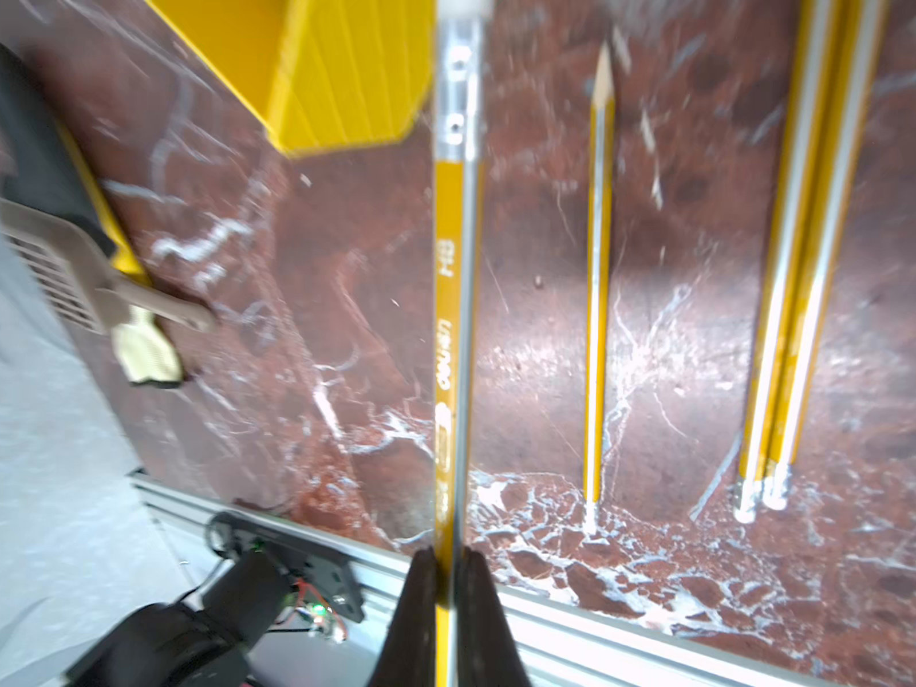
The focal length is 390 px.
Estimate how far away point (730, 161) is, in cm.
11.5
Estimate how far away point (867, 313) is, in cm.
11.4
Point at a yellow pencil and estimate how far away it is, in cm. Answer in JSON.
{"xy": [601, 137], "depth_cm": 12.6}
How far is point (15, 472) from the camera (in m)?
0.452
